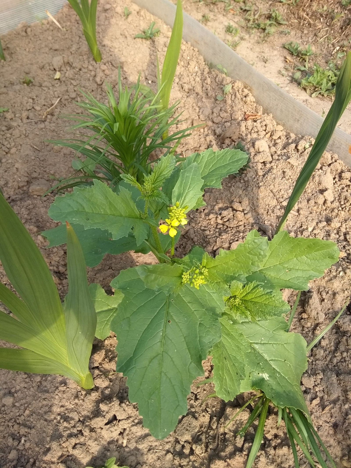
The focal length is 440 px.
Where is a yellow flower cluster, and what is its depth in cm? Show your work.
Position in the image: (174, 219)
Edge pixels: (165, 233), (184, 206)
Span in the image = sqrt((184 - 165)^2 + (233 - 206)^2) = 33 px
Actual span ≈ 3.5 cm
Depth = focal length * actual span / span in the image = 440 * 3.5 / 33 = 46.7 cm
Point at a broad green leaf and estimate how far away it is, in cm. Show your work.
Position in the image: (163, 345)
Edge pixels: (160, 438), (164, 293)
Span in the image = sqrt((164 - 160)^2 + (438 - 293)^2) = 145 px
Actual span ≈ 15.6 cm
Depth = focal length * actual span / span in the image = 440 * 15.6 / 145 = 47.3 cm
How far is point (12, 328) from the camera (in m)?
0.461
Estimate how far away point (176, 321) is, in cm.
48.5
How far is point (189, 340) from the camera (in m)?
0.476
